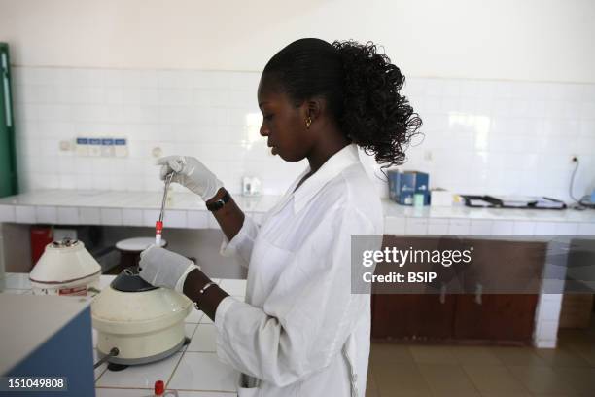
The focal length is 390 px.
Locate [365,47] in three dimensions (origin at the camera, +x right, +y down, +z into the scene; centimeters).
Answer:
(16, -35, 91)

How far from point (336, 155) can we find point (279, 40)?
2340 millimetres

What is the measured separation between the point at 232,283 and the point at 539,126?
9.13ft

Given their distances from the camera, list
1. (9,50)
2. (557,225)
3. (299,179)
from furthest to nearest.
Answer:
(9,50)
(557,225)
(299,179)

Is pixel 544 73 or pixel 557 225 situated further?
pixel 544 73

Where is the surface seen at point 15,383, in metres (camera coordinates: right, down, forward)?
(-0.31, 0.20, 0.42)

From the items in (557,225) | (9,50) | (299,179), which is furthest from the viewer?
(9,50)

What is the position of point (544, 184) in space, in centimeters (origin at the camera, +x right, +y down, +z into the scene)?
(198, -11, 313)

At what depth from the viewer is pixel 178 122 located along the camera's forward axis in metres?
3.03

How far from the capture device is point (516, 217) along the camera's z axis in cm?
256

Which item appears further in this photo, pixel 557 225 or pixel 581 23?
pixel 581 23

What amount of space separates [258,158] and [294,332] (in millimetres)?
2439

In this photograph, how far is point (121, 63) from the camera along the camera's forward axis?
299 cm

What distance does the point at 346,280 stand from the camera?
0.74 metres

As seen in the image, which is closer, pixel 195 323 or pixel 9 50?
pixel 195 323

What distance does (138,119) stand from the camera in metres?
3.03

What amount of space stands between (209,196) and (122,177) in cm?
206

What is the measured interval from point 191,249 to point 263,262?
8.07 feet

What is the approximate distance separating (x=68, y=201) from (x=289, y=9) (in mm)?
2077

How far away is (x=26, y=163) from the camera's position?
3.07m

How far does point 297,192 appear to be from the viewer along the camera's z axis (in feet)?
2.90

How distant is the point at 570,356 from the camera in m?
2.60

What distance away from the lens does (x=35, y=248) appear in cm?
266
